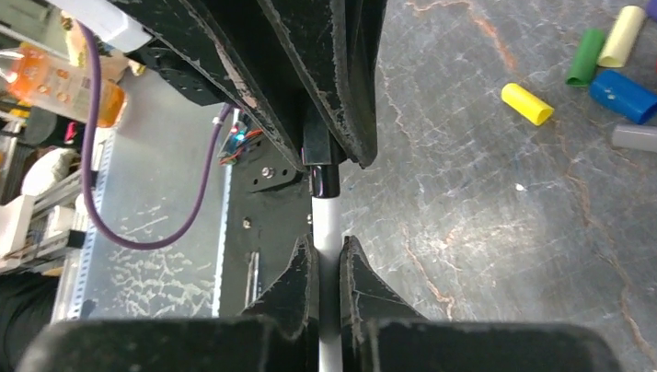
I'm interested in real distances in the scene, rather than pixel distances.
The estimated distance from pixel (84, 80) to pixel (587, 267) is 71.0 centimeters.
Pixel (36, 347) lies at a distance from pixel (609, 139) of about 25.1 centimeters.
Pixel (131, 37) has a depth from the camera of 28.0 centimeters.
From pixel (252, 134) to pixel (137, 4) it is 32.1 centimeters.
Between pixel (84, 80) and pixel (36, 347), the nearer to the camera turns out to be pixel (36, 347).
